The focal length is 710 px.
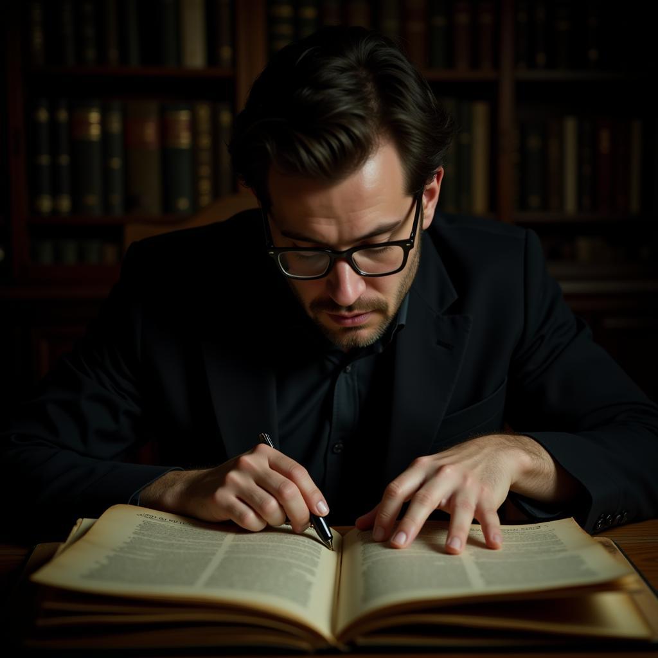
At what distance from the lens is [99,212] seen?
277 cm

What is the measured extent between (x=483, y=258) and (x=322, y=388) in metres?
0.44

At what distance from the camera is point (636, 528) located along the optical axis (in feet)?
3.43

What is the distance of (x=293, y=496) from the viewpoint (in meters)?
0.88

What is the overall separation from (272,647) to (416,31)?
8.48 feet

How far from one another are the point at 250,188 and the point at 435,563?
830 mm

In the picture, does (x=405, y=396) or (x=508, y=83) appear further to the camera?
(x=508, y=83)

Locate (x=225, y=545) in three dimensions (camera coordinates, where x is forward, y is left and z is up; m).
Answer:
(0.85, 0.12, -0.26)

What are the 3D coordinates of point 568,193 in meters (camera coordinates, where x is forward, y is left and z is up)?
(2.92, -0.99, 0.56)

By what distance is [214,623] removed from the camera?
0.67 meters

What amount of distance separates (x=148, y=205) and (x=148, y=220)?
0.22ft

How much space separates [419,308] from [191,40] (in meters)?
1.83

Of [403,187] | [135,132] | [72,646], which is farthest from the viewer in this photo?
[135,132]

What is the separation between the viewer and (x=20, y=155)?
8.73 feet

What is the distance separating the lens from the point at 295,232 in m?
1.16

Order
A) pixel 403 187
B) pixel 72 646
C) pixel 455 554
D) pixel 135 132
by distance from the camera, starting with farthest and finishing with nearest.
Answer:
pixel 135 132 → pixel 403 187 → pixel 455 554 → pixel 72 646

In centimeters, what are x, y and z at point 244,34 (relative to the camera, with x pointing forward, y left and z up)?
(269, 32, 112)

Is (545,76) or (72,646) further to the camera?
(545,76)

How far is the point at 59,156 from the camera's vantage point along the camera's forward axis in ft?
8.92

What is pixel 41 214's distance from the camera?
2.76m

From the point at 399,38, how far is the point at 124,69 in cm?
104

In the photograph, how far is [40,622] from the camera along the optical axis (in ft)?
2.15

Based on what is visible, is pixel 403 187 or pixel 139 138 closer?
pixel 403 187
